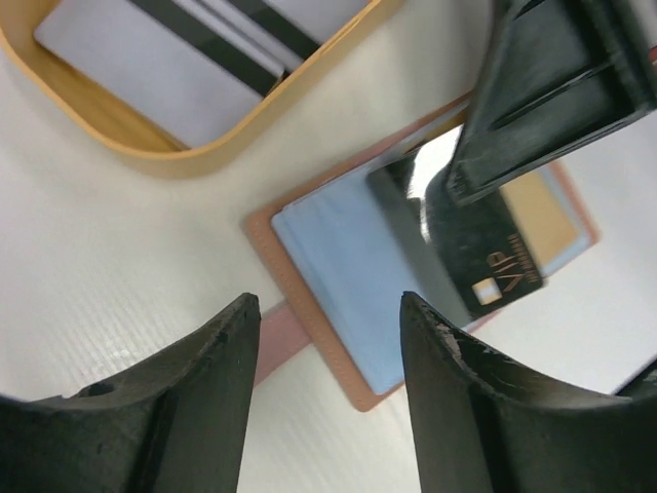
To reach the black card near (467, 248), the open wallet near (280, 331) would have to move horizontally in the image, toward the right.
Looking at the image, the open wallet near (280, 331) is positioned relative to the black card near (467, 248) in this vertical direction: down.
